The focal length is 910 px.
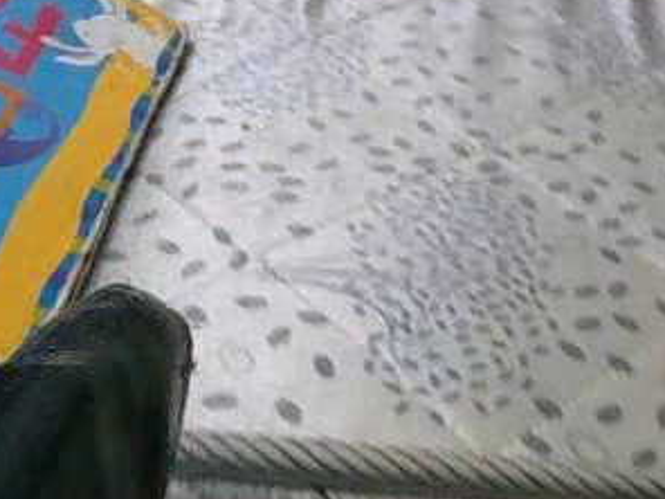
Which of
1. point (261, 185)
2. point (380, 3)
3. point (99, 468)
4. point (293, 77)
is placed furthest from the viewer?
point (380, 3)

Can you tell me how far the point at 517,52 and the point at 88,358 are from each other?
334 mm

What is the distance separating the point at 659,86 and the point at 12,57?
0.25 metres

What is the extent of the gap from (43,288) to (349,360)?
0.283 feet

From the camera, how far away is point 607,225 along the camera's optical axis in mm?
301

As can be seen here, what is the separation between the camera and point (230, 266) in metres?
0.28

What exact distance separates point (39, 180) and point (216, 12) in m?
0.13

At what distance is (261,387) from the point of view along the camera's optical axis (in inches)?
9.49

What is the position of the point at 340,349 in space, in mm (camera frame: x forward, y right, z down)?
(253, 2, 28)

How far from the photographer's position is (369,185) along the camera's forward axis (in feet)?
1.02

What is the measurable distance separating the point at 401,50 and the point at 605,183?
107 millimetres

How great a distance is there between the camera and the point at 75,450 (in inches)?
2.77

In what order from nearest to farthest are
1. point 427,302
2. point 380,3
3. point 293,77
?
point 427,302, point 293,77, point 380,3

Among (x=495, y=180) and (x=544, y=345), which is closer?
(x=544, y=345)

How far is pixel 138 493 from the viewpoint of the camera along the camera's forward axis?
8.4 centimetres

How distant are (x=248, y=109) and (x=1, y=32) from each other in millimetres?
86

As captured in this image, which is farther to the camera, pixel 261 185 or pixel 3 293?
pixel 261 185

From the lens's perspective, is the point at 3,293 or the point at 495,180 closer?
the point at 3,293

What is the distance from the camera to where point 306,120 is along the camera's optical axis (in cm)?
33.8

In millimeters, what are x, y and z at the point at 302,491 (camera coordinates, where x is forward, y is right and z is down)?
(222, -7, 59)

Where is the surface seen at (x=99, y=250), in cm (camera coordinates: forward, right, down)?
(27.8, -6.8, 0.1)

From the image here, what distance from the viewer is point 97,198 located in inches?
11.52

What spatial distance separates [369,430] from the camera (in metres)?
0.23
